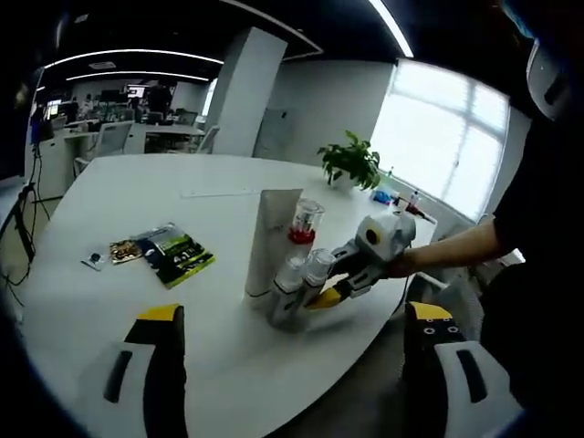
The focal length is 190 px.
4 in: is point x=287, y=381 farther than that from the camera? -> yes
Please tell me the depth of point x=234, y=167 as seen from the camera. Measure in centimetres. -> 92.9 cm
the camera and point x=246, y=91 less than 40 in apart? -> no
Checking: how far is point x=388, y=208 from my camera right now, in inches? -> 45.9 in
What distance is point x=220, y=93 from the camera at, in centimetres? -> 237.7 cm
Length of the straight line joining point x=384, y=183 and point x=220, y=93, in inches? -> 107.0 in
